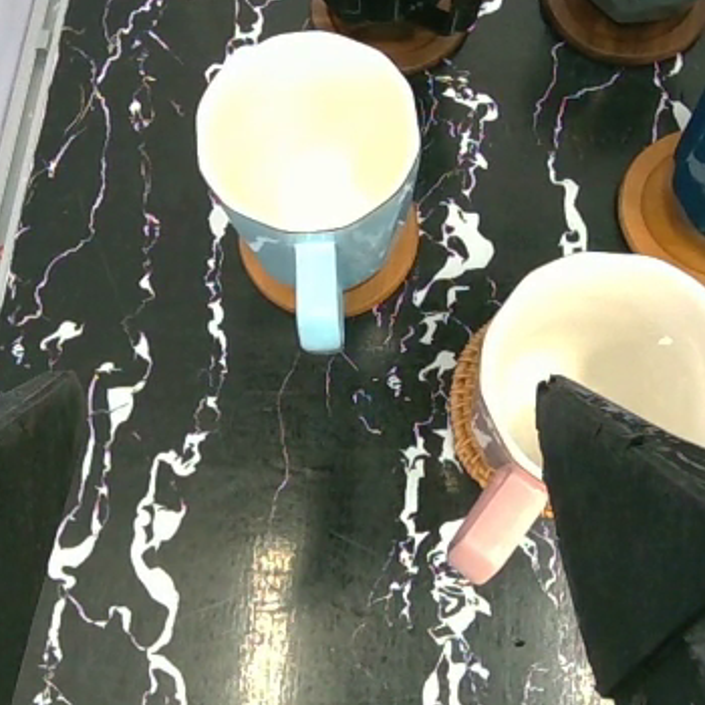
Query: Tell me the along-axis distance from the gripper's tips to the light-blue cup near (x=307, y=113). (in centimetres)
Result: about 17.0 cm
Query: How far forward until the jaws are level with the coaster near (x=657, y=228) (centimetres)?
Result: about 18.6 cm
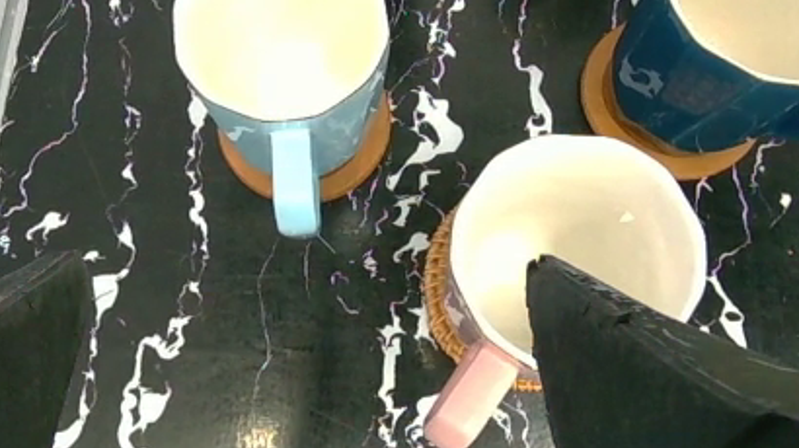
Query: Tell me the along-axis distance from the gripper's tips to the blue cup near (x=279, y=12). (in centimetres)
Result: about 16.9 cm
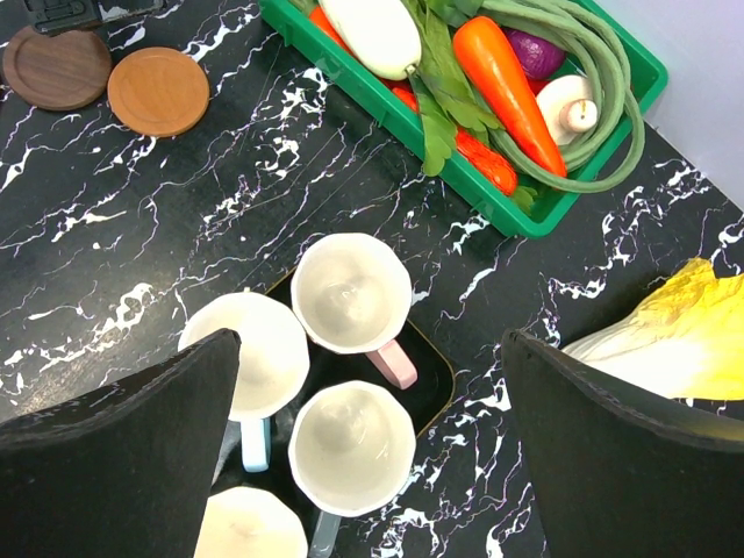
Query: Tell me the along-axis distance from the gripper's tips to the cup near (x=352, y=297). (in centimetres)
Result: about 13.8 cm
